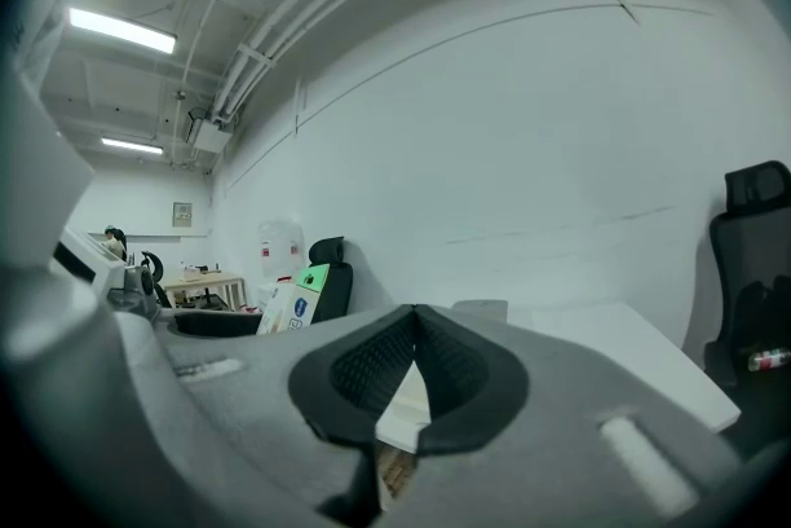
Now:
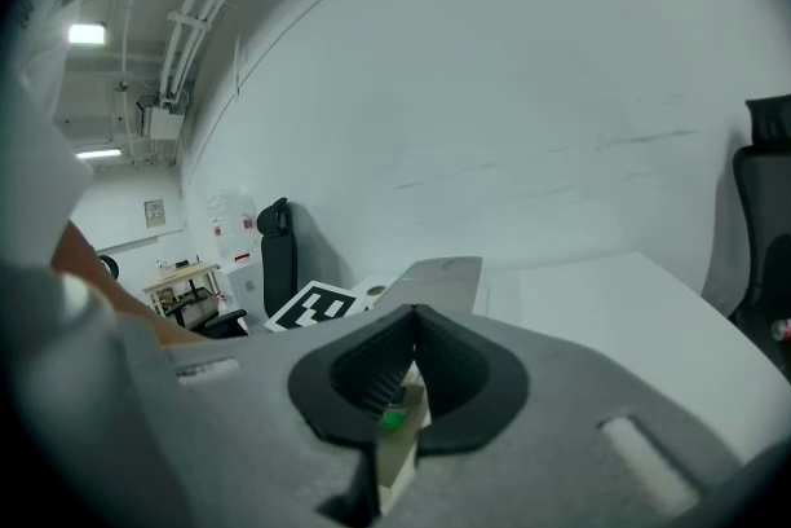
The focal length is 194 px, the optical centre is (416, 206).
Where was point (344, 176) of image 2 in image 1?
[400, 228]
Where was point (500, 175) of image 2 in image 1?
[523, 241]
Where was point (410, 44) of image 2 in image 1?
[462, 133]
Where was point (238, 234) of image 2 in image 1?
[284, 258]
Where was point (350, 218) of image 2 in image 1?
[401, 261]
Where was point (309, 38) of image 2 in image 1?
[374, 104]
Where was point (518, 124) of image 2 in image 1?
[539, 206]
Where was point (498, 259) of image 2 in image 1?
[519, 303]
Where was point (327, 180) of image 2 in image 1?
[384, 228]
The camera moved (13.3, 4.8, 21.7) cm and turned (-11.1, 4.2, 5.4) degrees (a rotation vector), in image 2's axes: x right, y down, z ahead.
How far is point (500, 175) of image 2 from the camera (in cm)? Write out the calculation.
Match in image 1: (523, 241)
Lens distortion: too large to triangulate
Depth: about 51.8 cm
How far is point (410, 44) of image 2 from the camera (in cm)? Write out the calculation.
Match in image 1: (462, 133)
Lens distortion: too large to triangulate
Depth: about 55.2 cm
